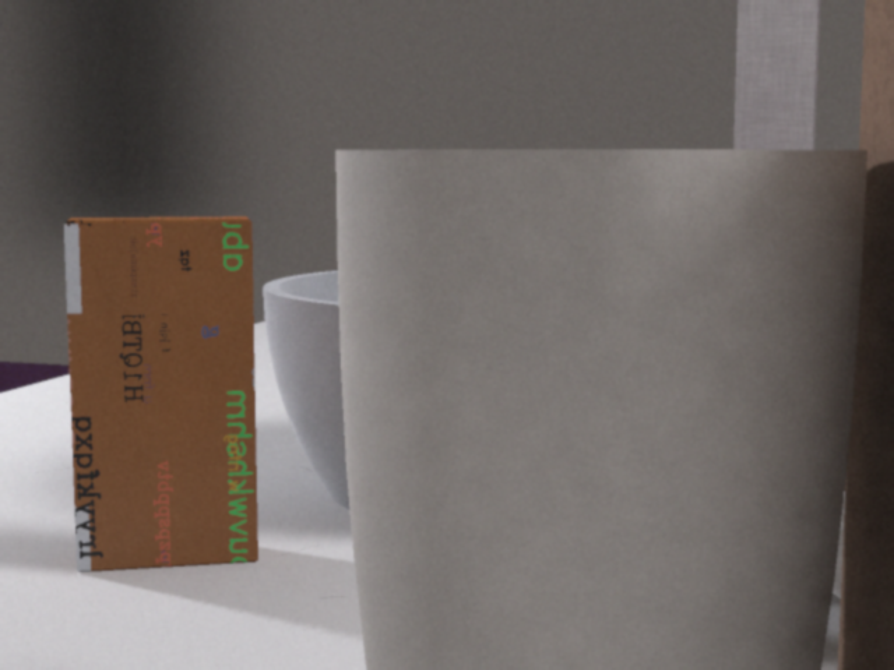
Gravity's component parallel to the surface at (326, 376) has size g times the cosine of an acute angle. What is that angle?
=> ~11°
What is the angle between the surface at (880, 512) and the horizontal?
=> ~90°
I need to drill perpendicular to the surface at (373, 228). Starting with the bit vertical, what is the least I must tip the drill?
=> ~90°
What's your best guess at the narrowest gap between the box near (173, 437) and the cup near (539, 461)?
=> ~131 mm
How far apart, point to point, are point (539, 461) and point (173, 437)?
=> ~209 mm
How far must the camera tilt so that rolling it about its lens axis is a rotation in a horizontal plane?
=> ~82°
